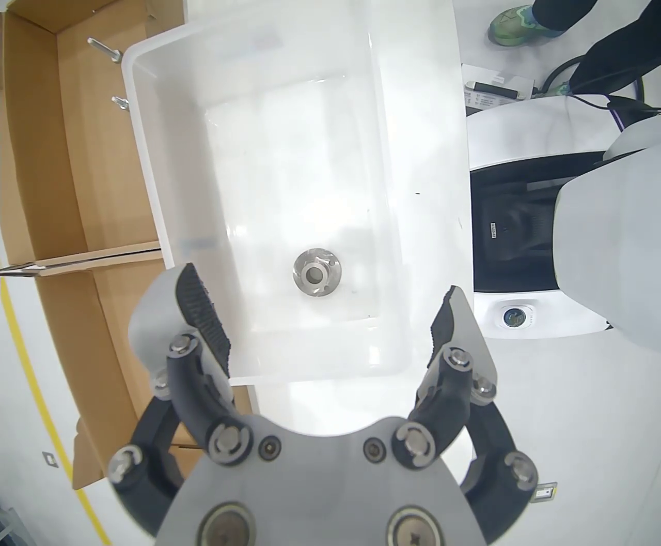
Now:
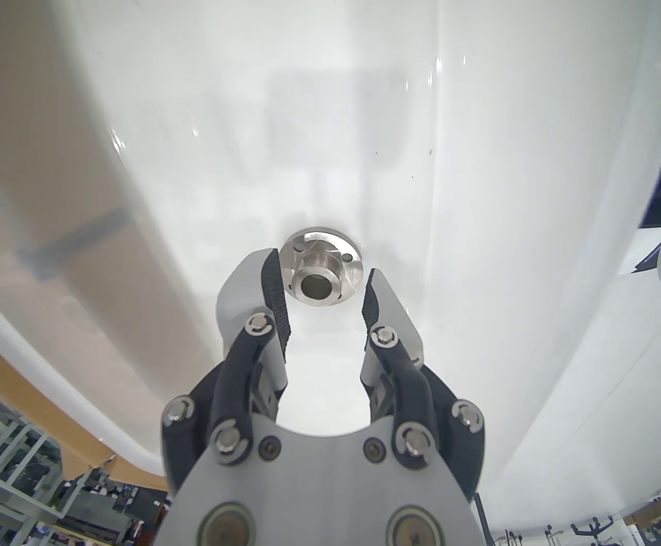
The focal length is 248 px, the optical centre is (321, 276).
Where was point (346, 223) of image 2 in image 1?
[331, 245]
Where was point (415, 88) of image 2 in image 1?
[358, 184]
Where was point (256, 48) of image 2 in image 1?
[292, 171]
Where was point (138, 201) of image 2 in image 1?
[224, 234]
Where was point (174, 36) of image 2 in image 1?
[259, 165]
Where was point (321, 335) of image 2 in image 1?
[318, 324]
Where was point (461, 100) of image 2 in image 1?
[378, 187]
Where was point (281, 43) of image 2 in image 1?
[302, 169]
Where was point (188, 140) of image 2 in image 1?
[257, 206]
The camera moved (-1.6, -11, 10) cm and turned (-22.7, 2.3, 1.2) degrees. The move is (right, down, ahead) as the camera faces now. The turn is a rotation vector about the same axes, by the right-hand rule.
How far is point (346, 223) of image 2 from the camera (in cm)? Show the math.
Same point in image 1: (331, 245)
Lens distortion: small
Corrected for the turn = (331, 245) rotated by (22.7, -2.3, -1.2) degrees = (320, 134)
Disparity in y = 134 - 223 = -89 px
Pixels from centre = 134 - 276 = -142 px
Depth = (focal length · move down - pixels from centre · move ahead) / disparity = (248 · (-11) - (-142) · 10) / (-89) = (-2728 - (-1420)) / (-89) = -1308 / (-89) = 14.7 cm
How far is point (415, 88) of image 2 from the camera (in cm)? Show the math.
Same point in image 1: (358, 184)
Lens distortion: too large to triangulate
Estimated depth ≈ 10.9 cm
